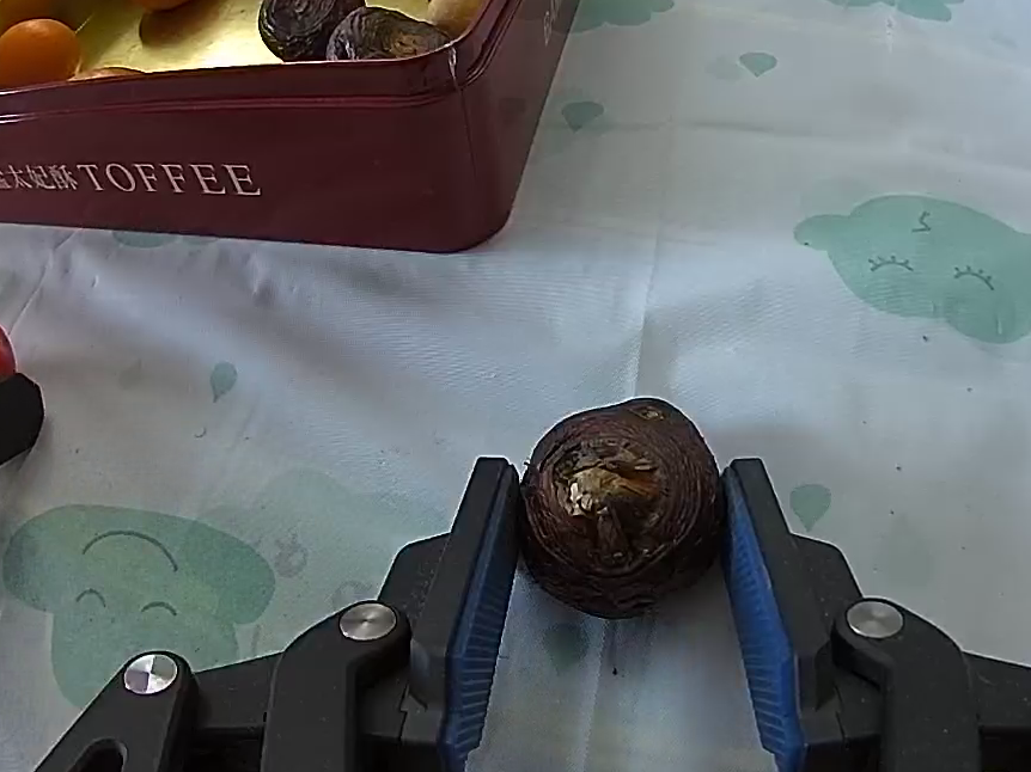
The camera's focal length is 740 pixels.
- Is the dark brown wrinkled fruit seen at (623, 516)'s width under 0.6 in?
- no
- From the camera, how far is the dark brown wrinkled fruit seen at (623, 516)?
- about 4.2 in
